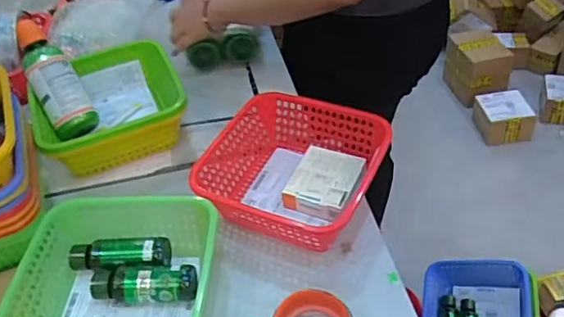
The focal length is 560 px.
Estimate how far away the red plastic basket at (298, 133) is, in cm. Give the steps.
Edge pixels: (212, 140), (367, 192)
Physical span ~ 22.7 cm
Apparent span = sqrt((367 - 212)**2 + (192 - 140)**2) = 163 px
Distance from the camera = focal length * physical span / apparent span = 560 * 22.7 / 163 = 78.0 cm
